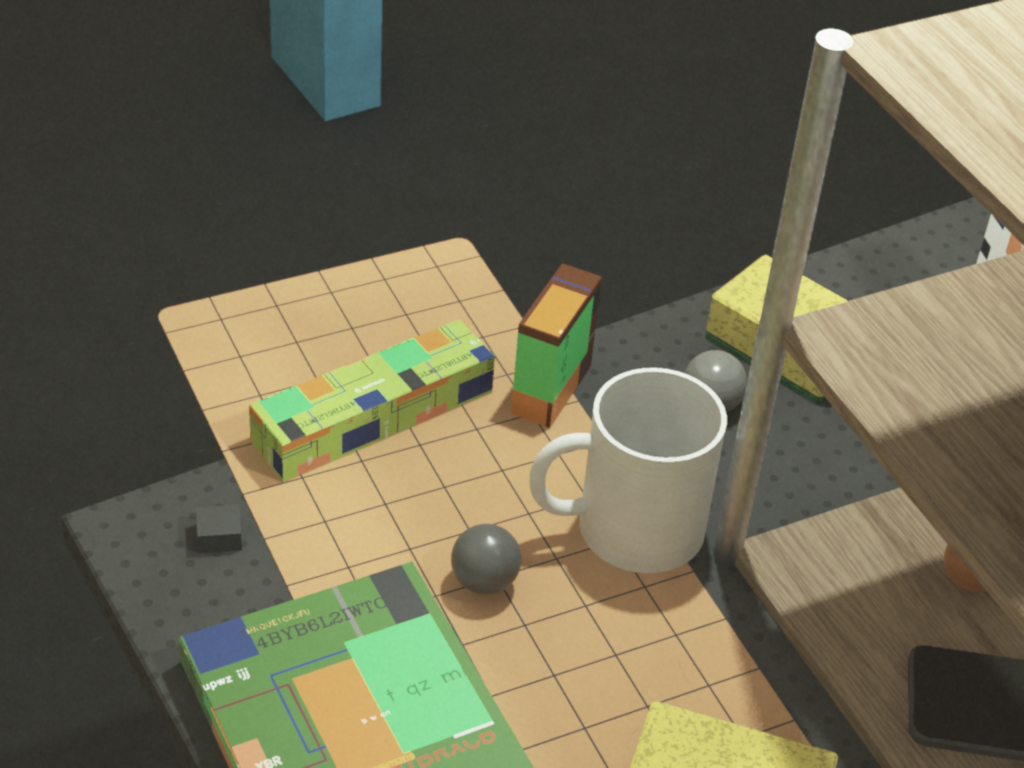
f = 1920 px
please estimate depth for the ball @ 720,376
(Unit: cm)
127 centimeters.

Order the surface at 385,138 and the box @ 555,345 by distance to the camera: which is closest?
The box @ 555,345.

What distance separates the mug @ 637,489 from the camera, in cm?
114 centimeters.

What's the z-distance of the surface at 978,706 from the camera, in cm?
111 centimeters.

Which has the larger distance to the camera, the surface at 888,235 or the surface at 339,504?
The surface at 888,235.

What's the z-distance of the surface at 953,637 from the camera, in cm?
115 centimeters.

